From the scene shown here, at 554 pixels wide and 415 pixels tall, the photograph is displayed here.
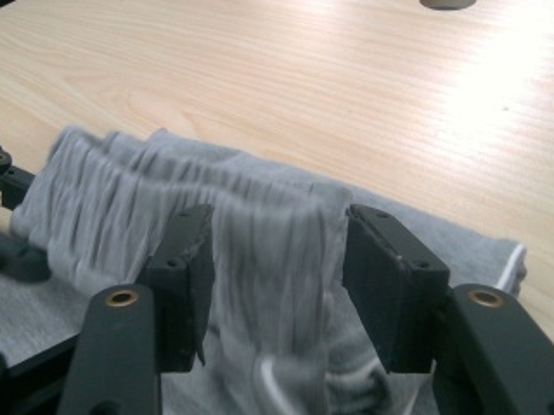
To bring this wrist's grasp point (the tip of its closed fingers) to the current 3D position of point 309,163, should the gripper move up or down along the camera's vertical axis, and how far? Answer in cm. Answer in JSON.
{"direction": "up", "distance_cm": 3.6}

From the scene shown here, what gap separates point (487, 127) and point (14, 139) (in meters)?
0.37

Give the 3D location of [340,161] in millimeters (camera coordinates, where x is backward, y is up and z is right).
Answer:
(-252, 30, 41)

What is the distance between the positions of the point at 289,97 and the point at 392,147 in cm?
9.3

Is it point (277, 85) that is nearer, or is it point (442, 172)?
point (442, 172)

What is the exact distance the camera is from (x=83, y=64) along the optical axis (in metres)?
0.37

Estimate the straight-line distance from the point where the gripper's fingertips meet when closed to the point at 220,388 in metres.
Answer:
0.09

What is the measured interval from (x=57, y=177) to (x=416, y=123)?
228 mm

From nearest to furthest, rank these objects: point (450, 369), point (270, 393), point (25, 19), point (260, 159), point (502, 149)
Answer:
point (450, 369)
point (270, 393)
point (260, 159)
point (502, 149)
point (25, 19)

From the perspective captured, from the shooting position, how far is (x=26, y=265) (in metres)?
0.15

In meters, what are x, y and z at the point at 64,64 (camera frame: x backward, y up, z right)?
(-0.378, 0.151, -0.224)

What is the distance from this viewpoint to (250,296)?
15.2 centimetres

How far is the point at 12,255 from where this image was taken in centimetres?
14.9

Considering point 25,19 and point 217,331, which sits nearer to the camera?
point 217,331

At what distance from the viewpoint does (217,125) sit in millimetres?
288

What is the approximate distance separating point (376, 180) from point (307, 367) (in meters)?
0.14

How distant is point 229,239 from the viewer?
159 millimetres

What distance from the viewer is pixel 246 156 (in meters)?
0.23

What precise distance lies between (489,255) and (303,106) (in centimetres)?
17.6

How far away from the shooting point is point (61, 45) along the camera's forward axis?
408mm

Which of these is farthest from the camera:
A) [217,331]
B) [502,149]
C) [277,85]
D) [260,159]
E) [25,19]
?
[25,19]

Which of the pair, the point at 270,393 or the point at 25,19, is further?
the point at 25,19

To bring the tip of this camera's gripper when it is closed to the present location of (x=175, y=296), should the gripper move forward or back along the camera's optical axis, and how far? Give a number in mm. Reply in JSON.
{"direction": "back", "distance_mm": 42}

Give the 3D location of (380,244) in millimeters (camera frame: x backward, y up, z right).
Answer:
(-84, -8, 22)

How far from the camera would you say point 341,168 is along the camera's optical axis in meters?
0.25

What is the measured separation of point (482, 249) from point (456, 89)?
16.7cm

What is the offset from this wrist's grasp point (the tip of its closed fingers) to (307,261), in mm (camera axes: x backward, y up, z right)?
(-32, -14, 12)
